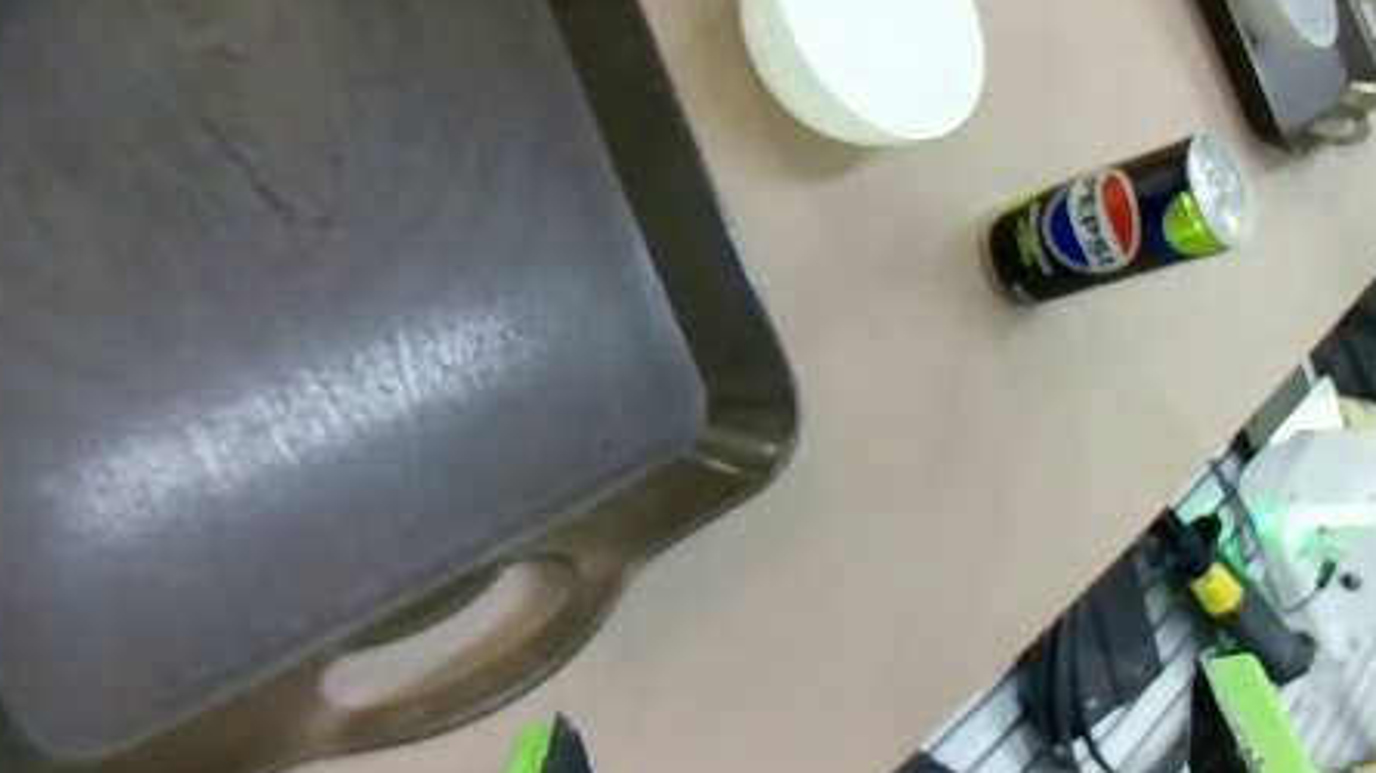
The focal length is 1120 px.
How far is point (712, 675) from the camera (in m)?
0.363
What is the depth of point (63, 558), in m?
0.235
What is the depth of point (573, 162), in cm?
37.7
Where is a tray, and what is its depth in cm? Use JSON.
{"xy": [304, 295], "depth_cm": 30.0}
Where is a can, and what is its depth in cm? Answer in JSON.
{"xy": [1170, 205], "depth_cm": 43.0}
